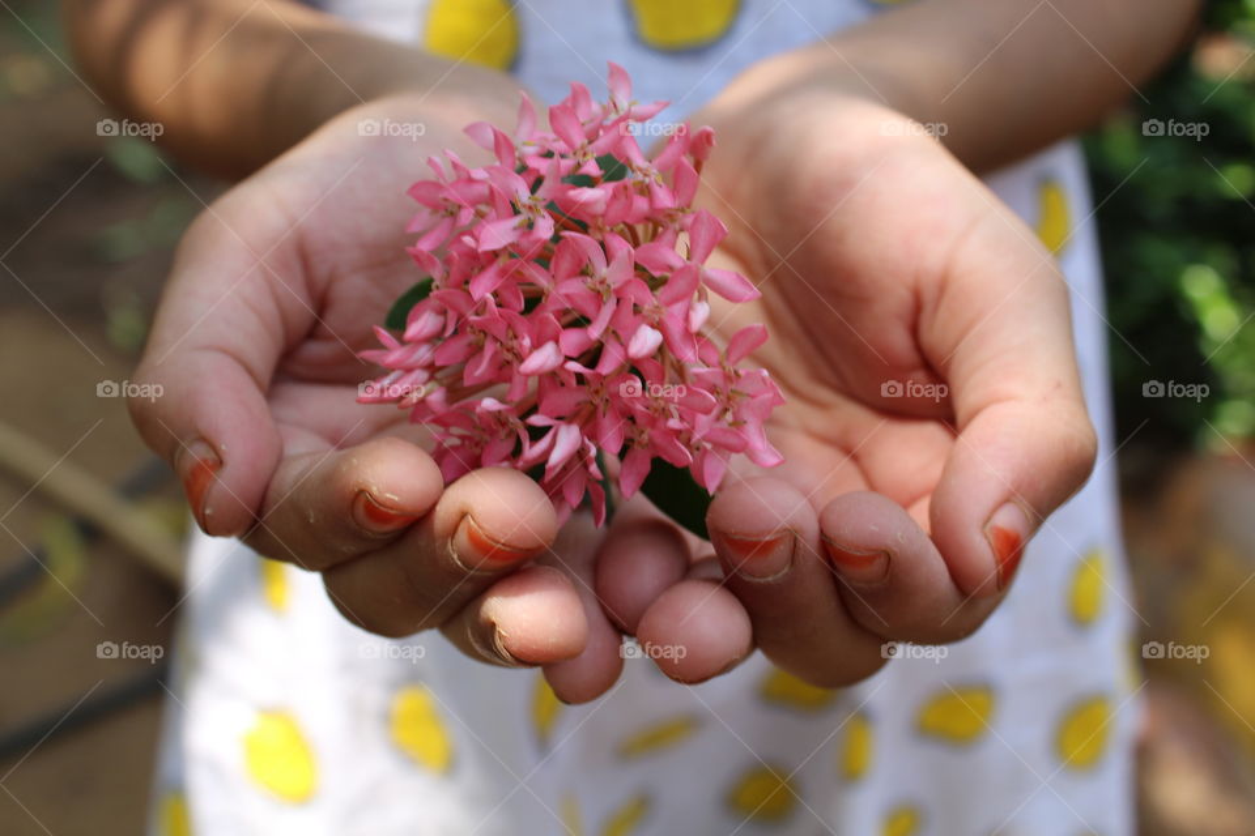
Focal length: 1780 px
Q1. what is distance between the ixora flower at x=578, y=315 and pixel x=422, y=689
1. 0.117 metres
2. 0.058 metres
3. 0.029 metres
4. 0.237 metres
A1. 1. 0.117 metres

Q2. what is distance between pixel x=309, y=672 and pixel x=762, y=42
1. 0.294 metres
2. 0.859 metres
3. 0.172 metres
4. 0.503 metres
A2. 3. 0.172 metres

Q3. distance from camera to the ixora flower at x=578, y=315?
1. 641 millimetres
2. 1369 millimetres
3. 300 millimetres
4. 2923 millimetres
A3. 3. 300 millimetres

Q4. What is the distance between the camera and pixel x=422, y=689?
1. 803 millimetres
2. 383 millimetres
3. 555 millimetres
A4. 2. 383 millimetres

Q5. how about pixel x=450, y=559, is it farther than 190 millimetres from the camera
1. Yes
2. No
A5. 1. Yes

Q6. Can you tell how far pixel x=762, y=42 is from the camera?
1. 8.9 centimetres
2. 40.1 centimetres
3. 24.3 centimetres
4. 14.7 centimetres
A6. 2. 40.1 centimetres

